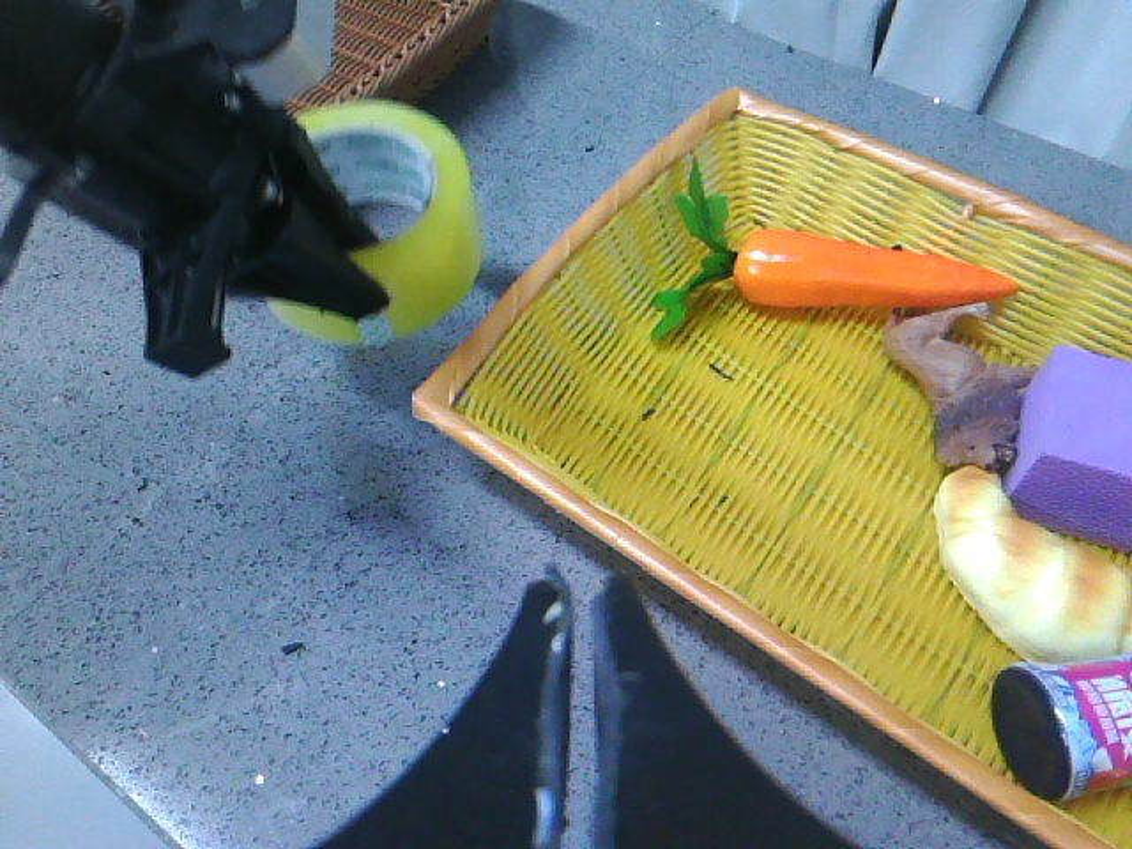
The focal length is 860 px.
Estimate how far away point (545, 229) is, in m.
0.530
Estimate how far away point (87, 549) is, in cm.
40.1
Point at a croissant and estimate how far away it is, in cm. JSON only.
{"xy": [1047, 591], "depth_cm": 34.7}
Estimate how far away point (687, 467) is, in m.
0.421
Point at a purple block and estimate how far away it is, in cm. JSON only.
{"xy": [1067, 481], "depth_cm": 37.0}
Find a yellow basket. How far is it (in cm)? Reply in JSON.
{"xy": [749, 455], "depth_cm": 42.7}
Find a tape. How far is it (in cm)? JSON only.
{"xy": [386, 151], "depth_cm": 41.1}
